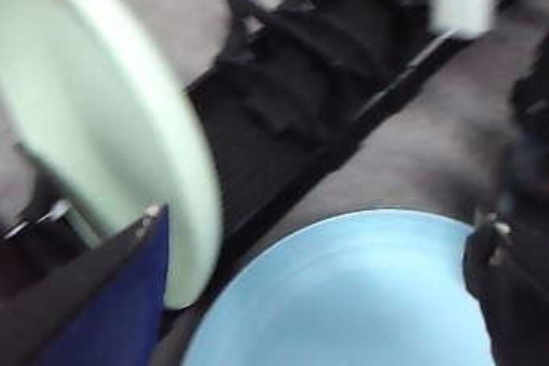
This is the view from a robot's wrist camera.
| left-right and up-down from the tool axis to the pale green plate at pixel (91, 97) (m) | 0.127 left, 0.078 down |
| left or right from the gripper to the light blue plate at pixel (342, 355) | right |
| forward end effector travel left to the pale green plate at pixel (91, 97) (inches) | 10.3 |
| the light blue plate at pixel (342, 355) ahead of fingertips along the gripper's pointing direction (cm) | 19.8 |
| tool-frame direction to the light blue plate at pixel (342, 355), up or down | down |
